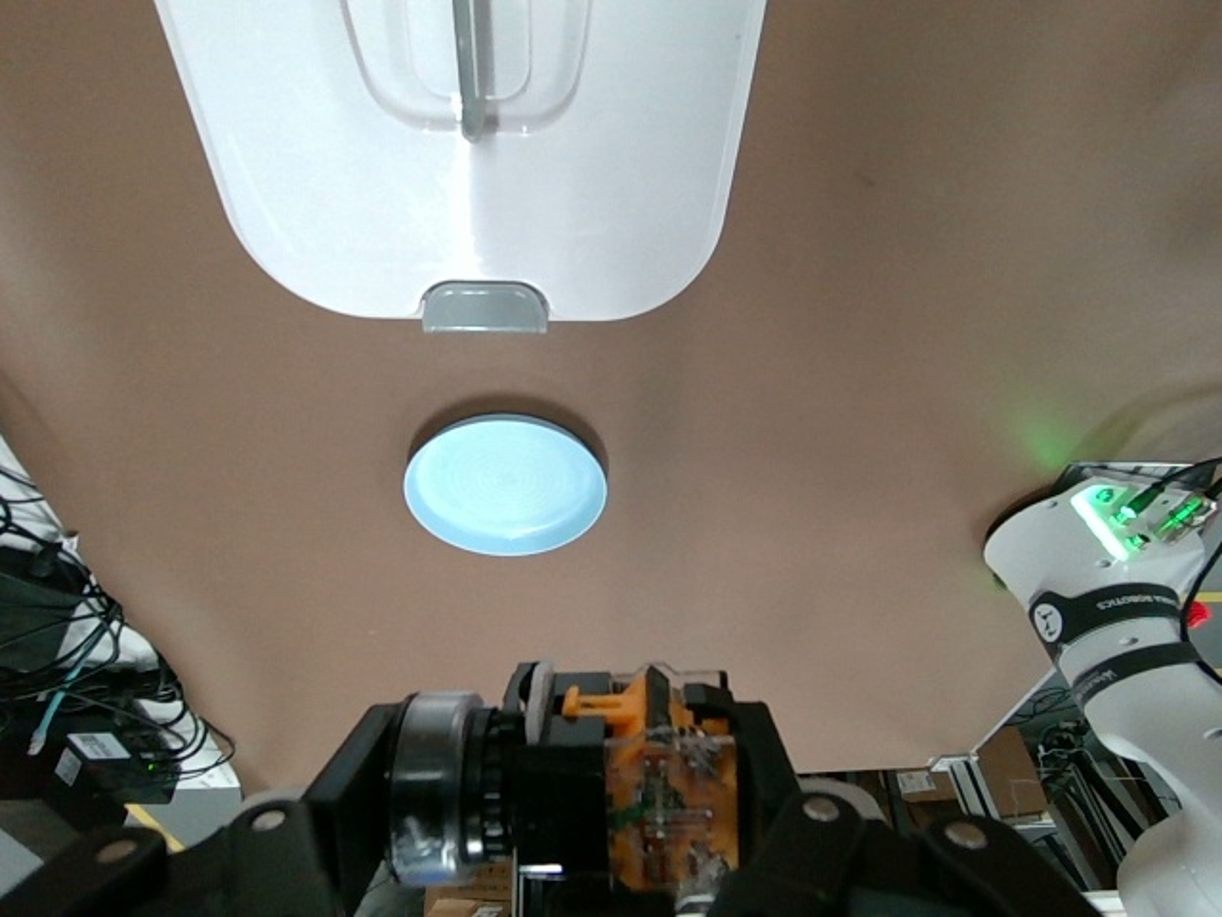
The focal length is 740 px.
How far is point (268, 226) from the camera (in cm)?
34.9
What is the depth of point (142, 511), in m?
0.703
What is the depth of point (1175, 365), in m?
0.665
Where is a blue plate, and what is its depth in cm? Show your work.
Position in the image: (503, 486)
Edge pixels: (403, 485), (606, 485)
Size in the image = 606 − 403 = 203 px
Actual size ≈ 18.7 cm
Depth = focal length × actual size ÷ size in the image = 740 × 18.7 ÷ 203 = 68.2 cm
